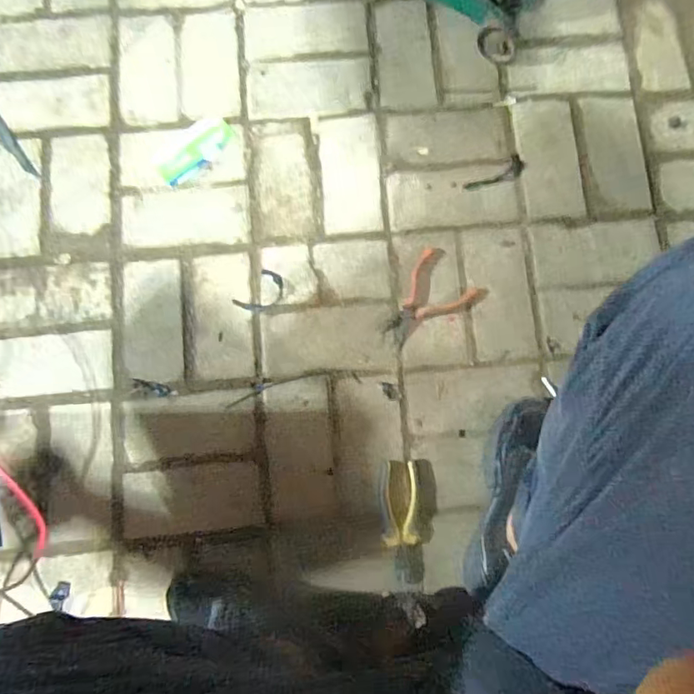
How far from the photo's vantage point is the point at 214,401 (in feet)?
2.328

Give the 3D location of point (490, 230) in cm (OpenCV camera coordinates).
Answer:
(20.9, -16.8, 75.0)

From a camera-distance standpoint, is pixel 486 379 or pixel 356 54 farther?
pixel 356 54

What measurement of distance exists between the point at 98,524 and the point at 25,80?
0.663 meters

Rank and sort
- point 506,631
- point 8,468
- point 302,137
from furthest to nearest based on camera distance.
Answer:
point 302,137, point 8,468, point 506,631

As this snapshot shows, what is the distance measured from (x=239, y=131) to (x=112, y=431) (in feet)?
1.546

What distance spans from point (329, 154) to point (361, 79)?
5.09 inches

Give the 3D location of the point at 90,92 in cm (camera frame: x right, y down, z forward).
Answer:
(-38.6, -38.1, 80.0)

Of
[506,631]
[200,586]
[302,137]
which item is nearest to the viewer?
[506,631]

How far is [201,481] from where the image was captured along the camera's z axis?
69.2 centimetres

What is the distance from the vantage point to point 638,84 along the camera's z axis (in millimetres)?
784

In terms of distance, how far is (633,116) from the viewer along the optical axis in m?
0.772

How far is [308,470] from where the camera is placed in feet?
2.249

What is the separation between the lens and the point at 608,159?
0.761 meters

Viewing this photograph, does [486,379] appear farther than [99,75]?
No

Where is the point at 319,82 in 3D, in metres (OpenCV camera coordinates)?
(-0.041, -0.396, 0.792)

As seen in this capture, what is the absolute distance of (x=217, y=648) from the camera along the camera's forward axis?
0.382 metres

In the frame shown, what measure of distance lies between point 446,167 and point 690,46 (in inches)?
16.86

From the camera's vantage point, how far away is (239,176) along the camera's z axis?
771 millimetres

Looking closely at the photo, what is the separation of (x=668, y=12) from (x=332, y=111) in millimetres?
541

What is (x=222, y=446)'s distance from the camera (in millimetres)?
700

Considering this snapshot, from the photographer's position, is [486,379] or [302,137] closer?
[486,379]

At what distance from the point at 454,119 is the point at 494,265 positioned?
23.3cm
